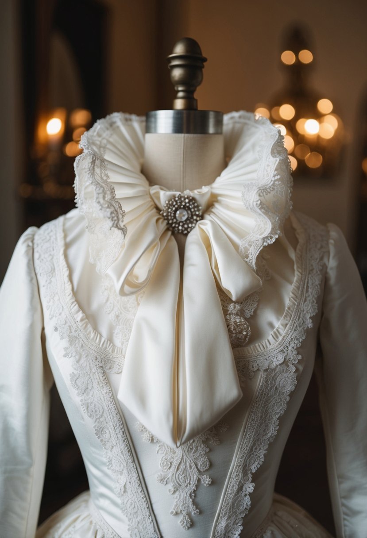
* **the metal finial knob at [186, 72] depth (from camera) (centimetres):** 110.2
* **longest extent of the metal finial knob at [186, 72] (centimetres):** 10.1
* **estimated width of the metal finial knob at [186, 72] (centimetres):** 4.4
